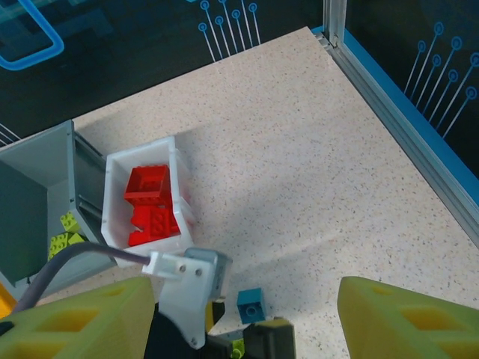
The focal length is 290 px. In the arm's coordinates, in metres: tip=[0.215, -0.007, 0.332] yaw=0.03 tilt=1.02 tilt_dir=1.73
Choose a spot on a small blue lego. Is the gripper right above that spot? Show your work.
Small blue lego: pixel (250, 302)
Where the gripper would land: (292, 334)
Gap right in the image ≈ -0.057 m
Gap up in the image ≈ 0.044 m
Image right, in the arm's axes = (cos(yaw), sin(yaw)) = (cos(0.03), sin(0.03)) = (1.000, 0.030)
Image up, in the arm's axes = (-sin(yaw), cos(yaw)) = (-0.030, 1.000)
Move = gap right × image right + gap up × image up = -0.057 × (1.000, 0.030) + 0.044 × (-0.030, 1.000) = (-0.058, 0.042) m
Target = tip + move = (0.215, -0.007) + (-0.058, 0.042) = (0.157, 0.035) m
Length of the move = √((-0.058)² + 0.042²) = 0.072 m
Lined up (within 0.02 m)? 0.072 ≥ 0.02, so no
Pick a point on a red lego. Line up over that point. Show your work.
Red lego: pixel (148, 188)
Where the gripper would land: (292, 334)
Gap right in the image ≈ -0.226 m
Gap up in the image ≈ 0.230 m
Image right, in the arm's axes = (cos(yaw), sin(yaw)) = (cos(0.03), sin(0.03)) = (1.000, 0.030)
Image up, in the arm's axes = (-sin(yaw), cos(yaw)) = (-0.030, 1.000)
Move = gap right × image right + gap up × image up = -0.226 × (1.000, 0.030) + 0.230 × (-0.030, 1.000) = (-0.233, 0.223) m
Target = tip + move = (0.215, -0.007) + (-0.233, 0.223) = (-0.018, 0.216) m
Length of the move = √((-0.233)² + 0.223²) = 0.323 m
Already lined up (within 0.02 m)? 0.323 ≥ 0.02, so no
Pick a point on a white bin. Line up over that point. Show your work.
White bin: pixel (157, 152)
Where the gripper would land: (292, 334)
Gap right in the image ≈ -0.201 m
Gap up in the image ≈ 0.277 m
Image right, in the arm's axes = (cos(yaw), sin(yaw)) = (cos(0.03), sin(0.03)) = (1.000, 0.030)
Image up, in the arm's axes = (-sin(yaw), cos(yaw)) = (-0.030, 1.000)
Move = gap right × image right + gap up × image up = -0.201 × (1.000, 0.030) + 0.277 × (-0.030, 1.000) = (-0.209, 0.271) m
Target = tip + move = (0.215, -0.007) + (-0.209, 0.271) = (0.006, 0.264) m
Length of the move = √((-0.209)² + 0.271²) = 0.342 m
Already lined up (within 0.02 m)? 0.342 ≥ 0.02, so no
